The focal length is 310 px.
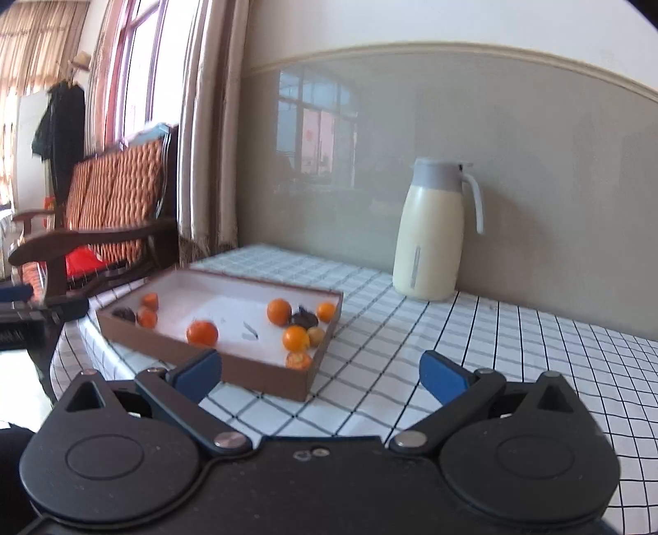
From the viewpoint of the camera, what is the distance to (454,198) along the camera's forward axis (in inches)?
20.54

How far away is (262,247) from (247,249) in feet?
0.147

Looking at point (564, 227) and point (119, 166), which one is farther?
point (119, 166)

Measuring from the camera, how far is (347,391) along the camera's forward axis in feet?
1.127

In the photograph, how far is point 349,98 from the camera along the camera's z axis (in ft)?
2.211

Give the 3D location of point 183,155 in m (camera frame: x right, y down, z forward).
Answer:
(-0.423, -0.377, 0.804)

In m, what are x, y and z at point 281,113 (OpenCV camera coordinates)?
(-0.122, -0.481, 0.785)

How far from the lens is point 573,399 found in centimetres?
6.3

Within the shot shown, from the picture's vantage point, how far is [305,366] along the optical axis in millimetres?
350

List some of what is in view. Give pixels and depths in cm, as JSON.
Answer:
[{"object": "shallow cardboard tray", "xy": [263, 377], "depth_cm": 31.9}]

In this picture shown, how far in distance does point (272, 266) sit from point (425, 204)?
1.270 feet

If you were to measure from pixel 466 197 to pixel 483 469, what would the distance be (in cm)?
64.2

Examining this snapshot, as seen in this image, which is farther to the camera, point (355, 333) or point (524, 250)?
point (524, 250)

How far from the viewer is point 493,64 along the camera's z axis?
0.470m

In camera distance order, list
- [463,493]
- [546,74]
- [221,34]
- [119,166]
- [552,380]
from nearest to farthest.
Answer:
[463,493] → [552,380] → [546,74] → [221,34] → [119,166]

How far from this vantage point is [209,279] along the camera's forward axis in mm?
546

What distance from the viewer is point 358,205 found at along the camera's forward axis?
745 millimetres

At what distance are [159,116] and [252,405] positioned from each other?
1624mm
